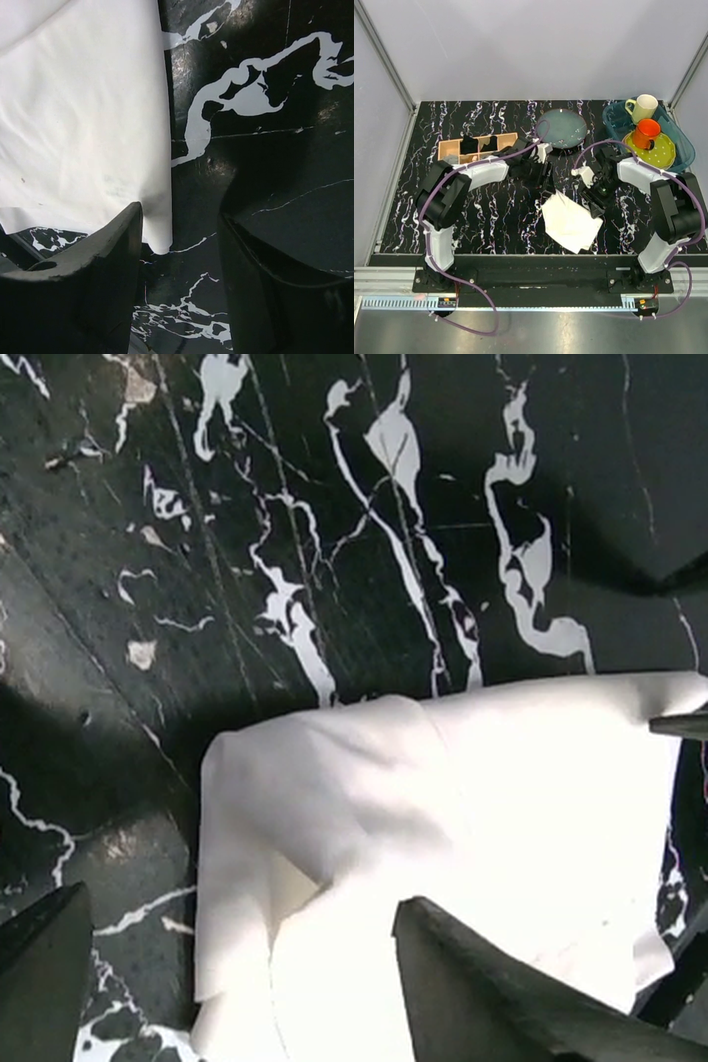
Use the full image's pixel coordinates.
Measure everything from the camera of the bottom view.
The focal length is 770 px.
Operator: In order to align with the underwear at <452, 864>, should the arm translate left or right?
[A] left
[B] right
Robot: B
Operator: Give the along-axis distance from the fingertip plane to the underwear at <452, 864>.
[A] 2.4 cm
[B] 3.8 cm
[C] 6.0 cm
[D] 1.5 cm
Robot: B
